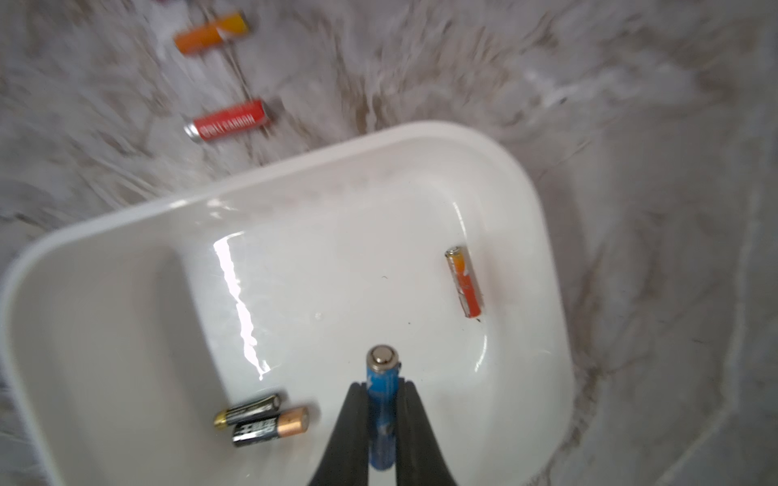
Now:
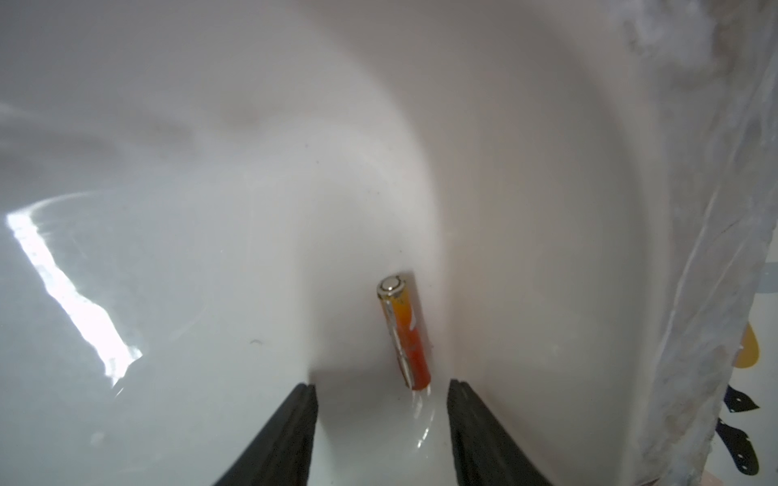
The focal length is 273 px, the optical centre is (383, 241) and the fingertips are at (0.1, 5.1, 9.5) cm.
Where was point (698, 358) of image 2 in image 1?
out of view
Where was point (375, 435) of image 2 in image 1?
[447, 352]
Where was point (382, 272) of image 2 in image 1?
[449, 245]
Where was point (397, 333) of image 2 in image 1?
[456, 277]
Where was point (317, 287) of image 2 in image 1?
[414, 252]
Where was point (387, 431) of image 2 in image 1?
[455, 351]
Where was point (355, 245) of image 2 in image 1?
[434, 230]
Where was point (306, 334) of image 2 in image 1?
[409, 277]
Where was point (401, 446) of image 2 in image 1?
[466, 366]
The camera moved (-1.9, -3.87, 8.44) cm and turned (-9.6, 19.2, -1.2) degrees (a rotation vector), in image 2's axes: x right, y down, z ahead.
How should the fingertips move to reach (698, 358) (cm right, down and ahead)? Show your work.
Match in image 1: out of view, so can't triangulate
Estimated depth ≈ 19.9 cm
Right of the camera ≈ 23.0 cm
Down from the camera ≈ 8.0 cm
From the fingertips = (right, down, depth) - fingertips = (23.0, 8.0, 19.9) - (0.1, 5.1, 9.5) = (22.9, 2.9, 10.4) cm
Between the fingers? no
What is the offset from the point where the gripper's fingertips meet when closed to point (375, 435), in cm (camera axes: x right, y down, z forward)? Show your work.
Match in image 1: (447, 352)
Lens distortion: small
Corrected for the turn = (447, 352) rotated by (9.6, -19.2, 1.2) degrees = (352, 300)
Shift in y = 300 - 435 = -135 px
Pixels from centre = 300 - 241 = 59 px
Depth = (focal length × move down - pixels from centre × move ahead) / shift = (273 × (-3.87) - 59 × 8.44) / (-135) = (-1056.51 - 497.96) / (-135) = -1554.47 / (-135) = 11.5 cm
Right of the camera ≈ -0.3 cm
Down from the camera ≈ 7.6 cm
From the fingertips = (right, down, depth) - fingertips = (-0.3, 7.6, 11.5) - (0.1, 5.1, 9.5) = (-0.4, 2.5, 2.0) cm
Between the fingers? no
